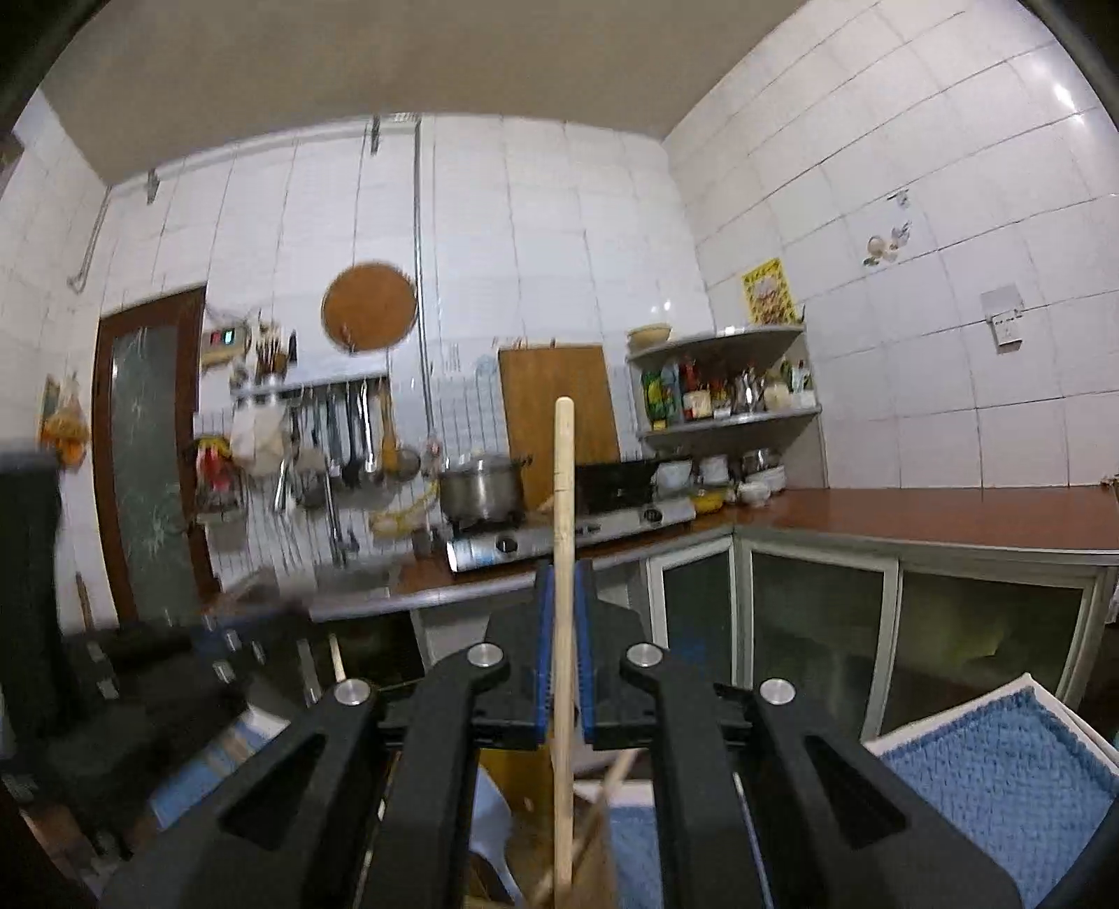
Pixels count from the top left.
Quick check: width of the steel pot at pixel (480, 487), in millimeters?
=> 235 millimeters
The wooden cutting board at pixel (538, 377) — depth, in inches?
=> 63.0 inches
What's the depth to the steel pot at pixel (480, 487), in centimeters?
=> 113.8 centimeters
